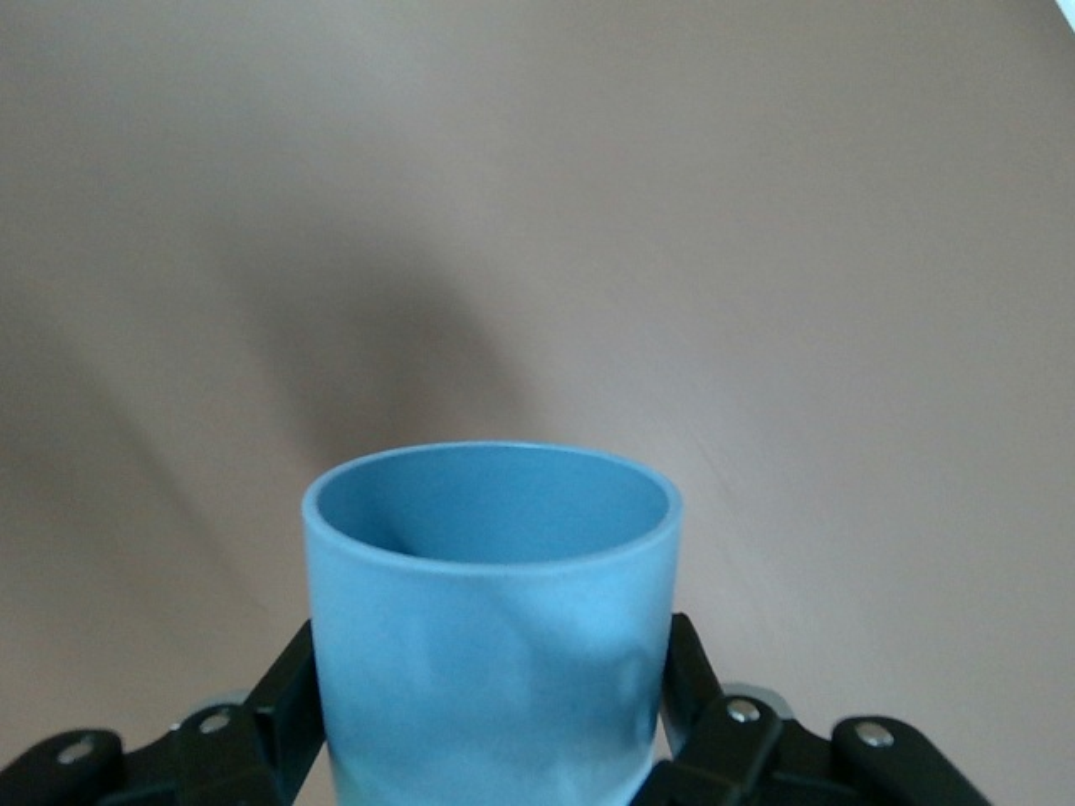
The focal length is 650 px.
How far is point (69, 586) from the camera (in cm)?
33.1
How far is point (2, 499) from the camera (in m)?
0.327
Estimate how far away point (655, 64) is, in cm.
32.2
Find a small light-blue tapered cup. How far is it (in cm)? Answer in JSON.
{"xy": [494, 578], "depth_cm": 11.3}
